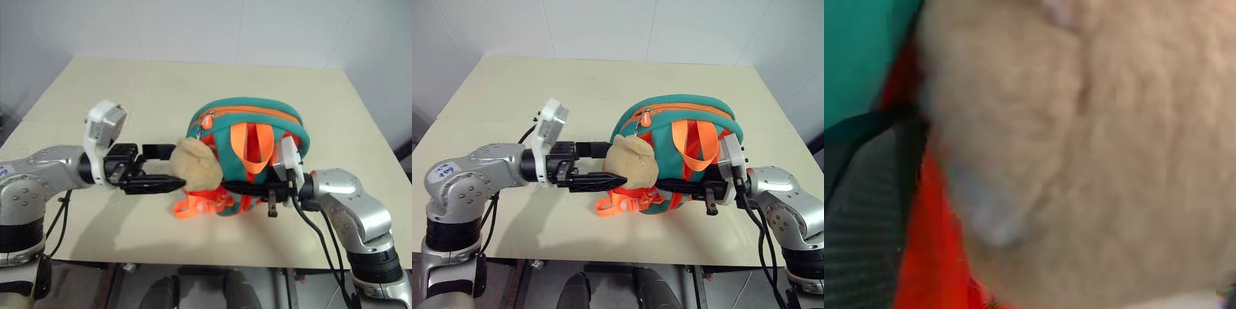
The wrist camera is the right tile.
camera depth of the charm seen at (x=1138, y=103) - 78 mm
dist the charm seen at (x=1138, y=103) to pixel (x=1197, y=61) - 10 mm
distance camera to pixel (x=1160, y=8) - 78 mm
